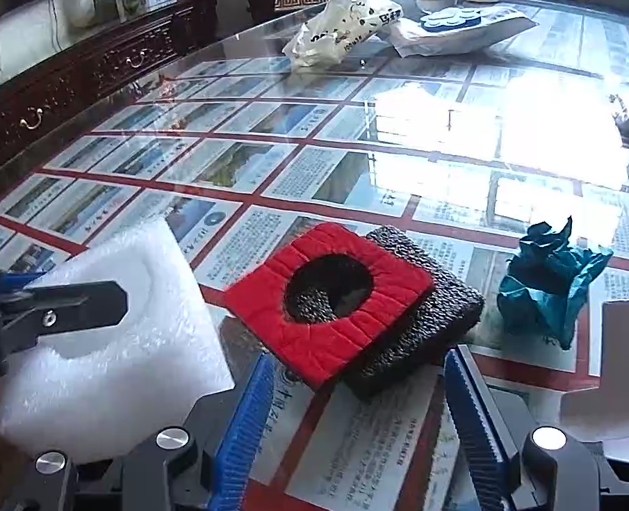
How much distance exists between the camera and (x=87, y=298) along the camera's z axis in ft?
0.473

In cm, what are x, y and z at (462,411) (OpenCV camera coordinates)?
(3.8, 4.1, 10.0)

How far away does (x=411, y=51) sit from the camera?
456 millimetres

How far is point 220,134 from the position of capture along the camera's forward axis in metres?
0.371

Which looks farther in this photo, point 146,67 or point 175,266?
point 146,67

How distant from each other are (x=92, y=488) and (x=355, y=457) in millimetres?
102

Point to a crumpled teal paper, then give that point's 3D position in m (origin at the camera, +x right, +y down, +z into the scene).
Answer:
[550, 281], at (0.093, 0.011, 0.151)

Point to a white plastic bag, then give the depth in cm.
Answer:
(341, 28), 46.1 cm

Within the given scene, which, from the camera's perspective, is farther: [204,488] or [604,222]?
[604,222]

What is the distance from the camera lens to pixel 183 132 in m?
0.391

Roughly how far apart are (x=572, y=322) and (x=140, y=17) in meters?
1.857

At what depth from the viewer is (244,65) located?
1.784 ft

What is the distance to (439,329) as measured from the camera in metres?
0.159

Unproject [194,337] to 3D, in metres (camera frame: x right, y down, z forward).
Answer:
(-0.037, 0.025, 0.126)

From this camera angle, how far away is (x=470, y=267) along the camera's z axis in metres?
0.206

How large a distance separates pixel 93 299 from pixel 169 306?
1.49 inches

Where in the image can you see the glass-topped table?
[428, 146]

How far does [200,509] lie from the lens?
0.063 metres

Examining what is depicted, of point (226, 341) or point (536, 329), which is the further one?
point (226, 341)

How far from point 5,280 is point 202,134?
0.253 meters
